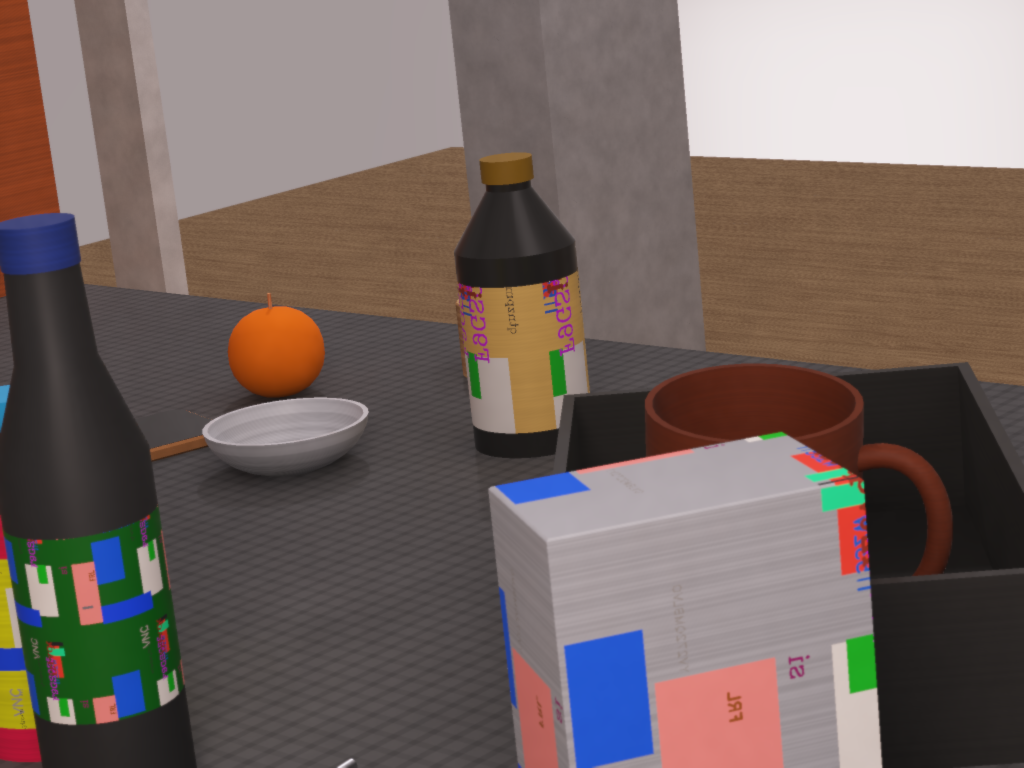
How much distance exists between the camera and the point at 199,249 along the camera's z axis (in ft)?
20.051

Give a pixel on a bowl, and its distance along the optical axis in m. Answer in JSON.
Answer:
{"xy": [287, 428], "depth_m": 1.356}

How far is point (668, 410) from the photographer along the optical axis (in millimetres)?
923

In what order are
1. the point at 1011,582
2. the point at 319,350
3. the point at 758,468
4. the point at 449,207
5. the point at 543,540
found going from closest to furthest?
the point at 543,540 < the point at 758,468 < the point at 1011,582 < the point at 319,350 < the point at 449,207

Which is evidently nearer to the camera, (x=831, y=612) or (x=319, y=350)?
(x=831, y=612)

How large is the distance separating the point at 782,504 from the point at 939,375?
0.449 metres

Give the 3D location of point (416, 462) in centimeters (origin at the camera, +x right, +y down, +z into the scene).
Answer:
(-5.5, 4.5, 130.3)

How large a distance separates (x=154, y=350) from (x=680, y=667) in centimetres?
102.3

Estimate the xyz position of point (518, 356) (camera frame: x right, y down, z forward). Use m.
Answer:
(0.004, -0.016, 1.273)

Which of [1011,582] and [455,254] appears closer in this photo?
[1011,582]

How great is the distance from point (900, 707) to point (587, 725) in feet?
0.672

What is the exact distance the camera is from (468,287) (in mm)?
1277

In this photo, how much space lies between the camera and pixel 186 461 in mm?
1354

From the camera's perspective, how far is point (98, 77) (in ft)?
8.580

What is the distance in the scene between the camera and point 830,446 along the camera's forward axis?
0.866 m

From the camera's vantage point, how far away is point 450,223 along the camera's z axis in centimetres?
610.8

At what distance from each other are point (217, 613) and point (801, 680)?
0.459m

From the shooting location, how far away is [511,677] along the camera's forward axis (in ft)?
2.386
